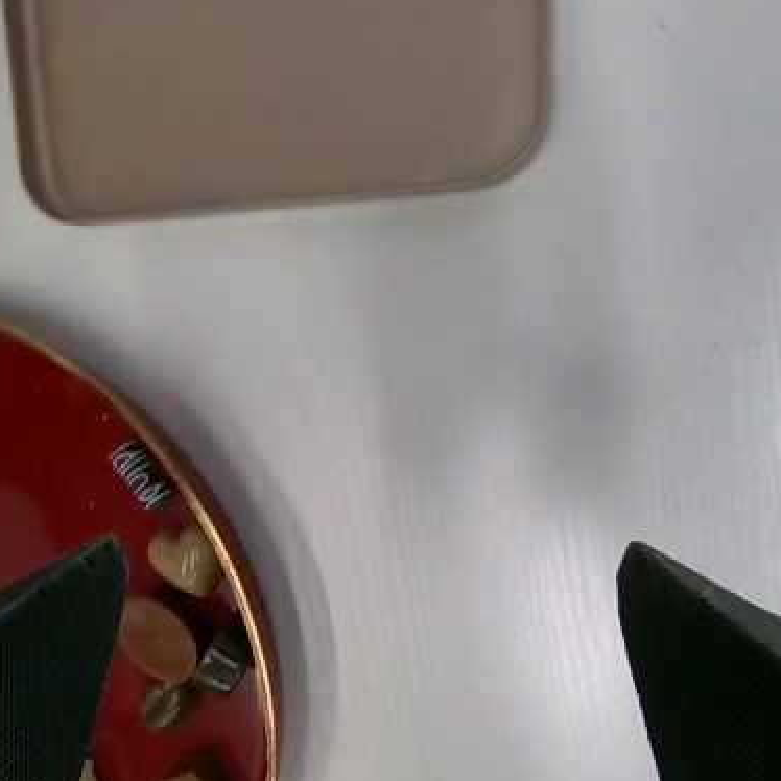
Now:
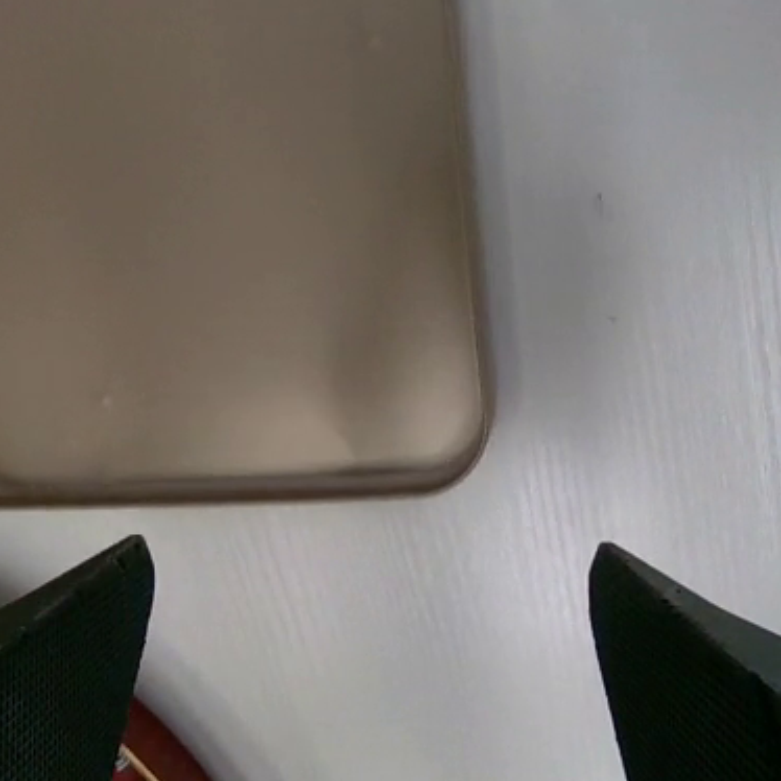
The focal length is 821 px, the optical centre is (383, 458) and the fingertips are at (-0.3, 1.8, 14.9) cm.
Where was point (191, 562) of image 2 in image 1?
[245, 278]
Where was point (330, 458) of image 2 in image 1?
[391, 168]
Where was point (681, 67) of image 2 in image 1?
out of view
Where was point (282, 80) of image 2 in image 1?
out of view
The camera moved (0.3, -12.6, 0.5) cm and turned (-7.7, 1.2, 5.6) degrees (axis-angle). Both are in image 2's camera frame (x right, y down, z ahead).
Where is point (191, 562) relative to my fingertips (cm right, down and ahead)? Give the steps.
In image 1: (245, 278)
Lens distortion: small
With the camera's turn undone = (245, 278) rotated by (7.7, -1.2, -5.6) degrees = (198, 173)
Parallax in y = 173 - 562 = -389 px
Pixels from centre = 173 - 458 = -285 px
Depth = (focal length · move down - pixels from centre · move ahead) / parallax = (821 · (-12.6) - (-285) · 0.5) / (-389) = (-10344.6 - (-142.5)) / (-389) = -10202.1 / (-389) = 26.2 cm
Right of the camera = (x - centre x) · depth / focal length = (191 - 383) · 26.2 / 821 = -6.1 cm
Down from the camera = (y - centre y) · depth / focal length = (562 - 458) · 26.2 / 821 = 3.3 cm
Offset = (right, down, depth) - fingertips = (-6.1, 3.3, 26.2) - (-0.3, 1.8, 14.9) = (-5.8, 1.5, 11.3) cm
Is that point where the fingertips would close? no
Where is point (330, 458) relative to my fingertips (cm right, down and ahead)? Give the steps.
In image 1: (391, 168)
Lens distortion: small
With the camera's turn undone = (391, 168) rotated by (7.7, -1.2, -5.6) degrees = (338, 38)
Parallax in y = 38 - 458 = -420 px
Pixels from centre = 38 - 458 = -420 px
Depth = (focal length · move down - pixels from centre · move ahead) / parallax = (821 · (-12.6) - (-420) · 0.5) / (-420) = (-10344.6 - (-210)) / (-420) = -10134.6 / (-420) = 24.1 cm
Right of the camera = (x - centre x) · depth / focal length = (330 - 383) · 24.1 / 821 = -1.6 cm
Down from the camera = (y - centre y) · depth / focal length = (458 - 458) · 24.1 / 821 = 0.0 cm
Offset = (right, down, depth) - fingertips = (-1.6, 0.0, 24.1) - (-0.3, 1.8, 14.9) = (-1.3, -1.8, 9.2) cm
Is that point where the fingertips would close? no
